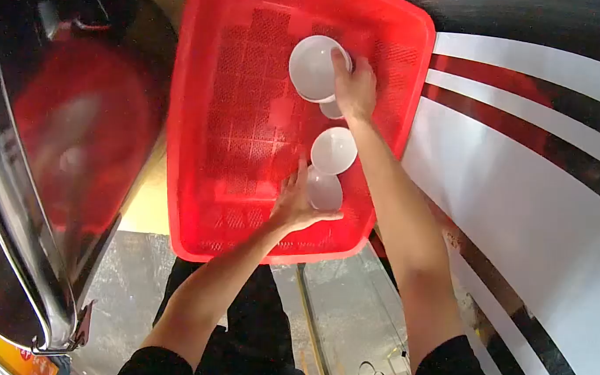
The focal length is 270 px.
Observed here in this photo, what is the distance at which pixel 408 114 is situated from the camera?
469mm

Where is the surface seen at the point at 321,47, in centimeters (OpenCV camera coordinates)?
(4.0, -26.7, 46.2)

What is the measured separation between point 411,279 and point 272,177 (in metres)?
0.40

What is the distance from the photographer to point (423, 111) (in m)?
0.46

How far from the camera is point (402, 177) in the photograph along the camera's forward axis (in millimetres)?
351

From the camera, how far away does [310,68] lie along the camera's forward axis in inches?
19.42

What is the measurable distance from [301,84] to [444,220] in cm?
36.3

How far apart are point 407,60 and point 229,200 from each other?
482mm

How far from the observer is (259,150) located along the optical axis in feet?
1.92

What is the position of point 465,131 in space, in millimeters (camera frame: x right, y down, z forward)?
(253, -83, 351)

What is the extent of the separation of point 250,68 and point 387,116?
0.29m

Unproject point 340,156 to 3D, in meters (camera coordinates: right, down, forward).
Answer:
(0.096, -0.074, 0.626)

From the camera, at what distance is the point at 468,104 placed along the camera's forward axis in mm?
353

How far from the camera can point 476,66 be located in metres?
0.32

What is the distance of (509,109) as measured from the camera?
0.27m

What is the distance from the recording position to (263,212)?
632mm
